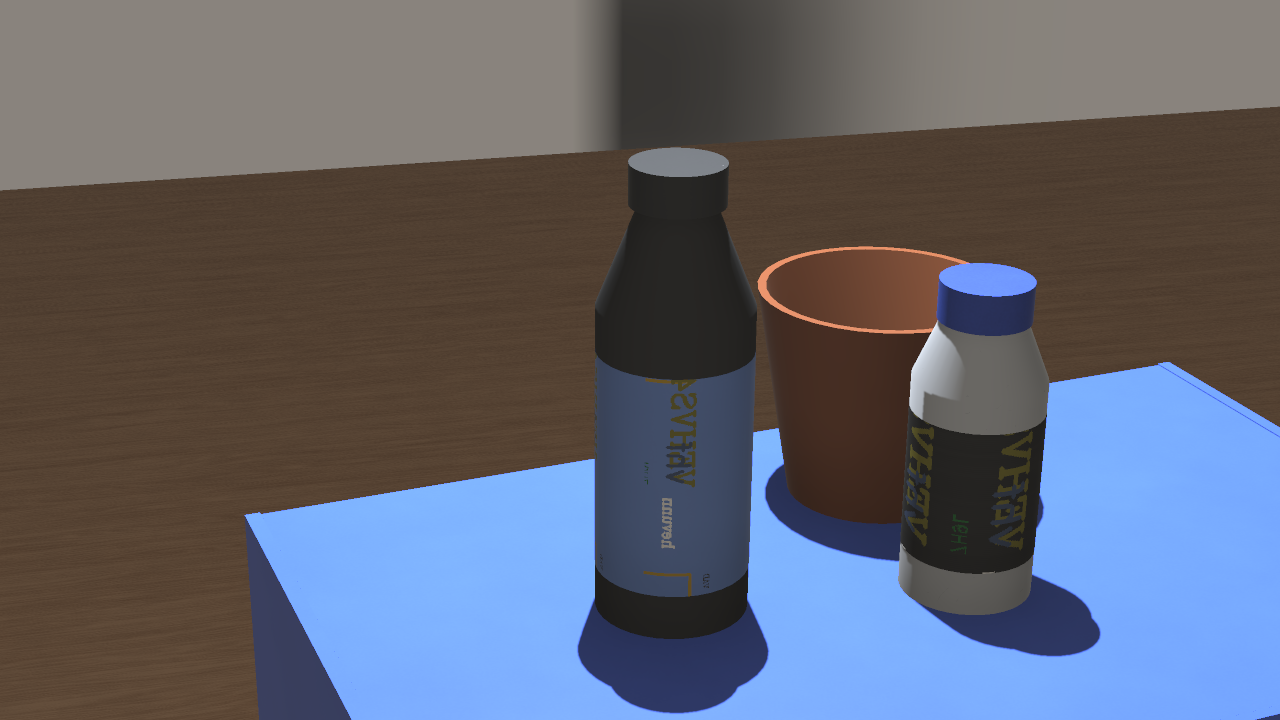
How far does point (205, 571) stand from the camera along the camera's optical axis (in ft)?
11.27

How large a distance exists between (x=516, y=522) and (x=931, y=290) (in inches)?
6.85

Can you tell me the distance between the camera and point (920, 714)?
0.61 meters

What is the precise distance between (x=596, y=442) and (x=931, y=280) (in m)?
0.17

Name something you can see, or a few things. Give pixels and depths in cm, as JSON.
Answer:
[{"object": "bottle", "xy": [975, 446], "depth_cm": 64.0}]

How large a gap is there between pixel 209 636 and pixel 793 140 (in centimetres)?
300.5

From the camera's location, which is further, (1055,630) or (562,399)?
(562,399)

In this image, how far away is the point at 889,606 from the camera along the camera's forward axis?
2.188 ft

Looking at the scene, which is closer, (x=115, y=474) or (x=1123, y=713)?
(x=1123, y=713)

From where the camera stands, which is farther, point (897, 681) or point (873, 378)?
point (873, 378)

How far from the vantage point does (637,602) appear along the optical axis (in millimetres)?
644

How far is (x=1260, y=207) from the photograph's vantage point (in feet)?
17.39

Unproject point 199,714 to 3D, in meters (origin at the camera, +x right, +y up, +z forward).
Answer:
(-0.646, -0.520, 3.029)

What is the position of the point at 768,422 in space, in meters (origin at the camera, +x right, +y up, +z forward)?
(0.250, -0.122, 4.020)

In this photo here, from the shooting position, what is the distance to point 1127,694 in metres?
0.62

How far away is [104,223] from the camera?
16.719 ft

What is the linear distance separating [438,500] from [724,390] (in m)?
0.16

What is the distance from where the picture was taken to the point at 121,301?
4598 millimetres
